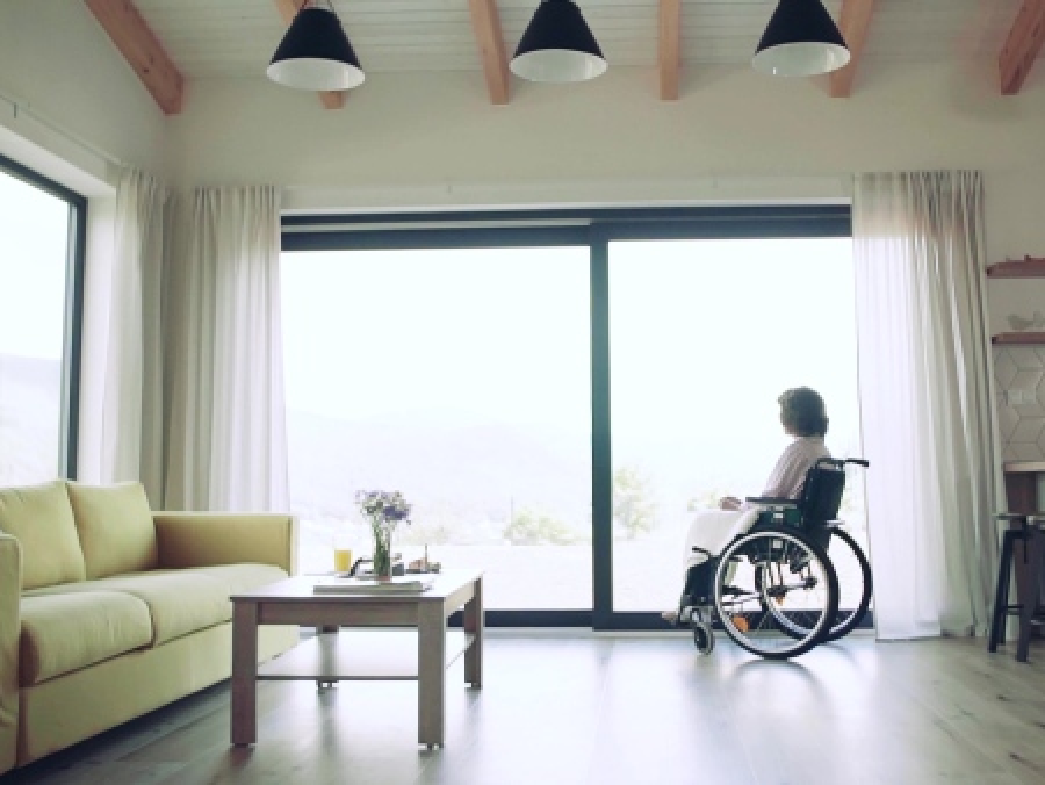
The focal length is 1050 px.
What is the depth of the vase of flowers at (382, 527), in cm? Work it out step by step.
Endpoints: (367, 490), (388, 577)
True span ≈ 30.1 cm
Apparent span = √((388 − 367)² + (577 − 490)²) = 89 px
Distance from the camera = focal length × true span ÷ apparent span = 1050 × 30.1 ÷ 89 = 355.1 cm
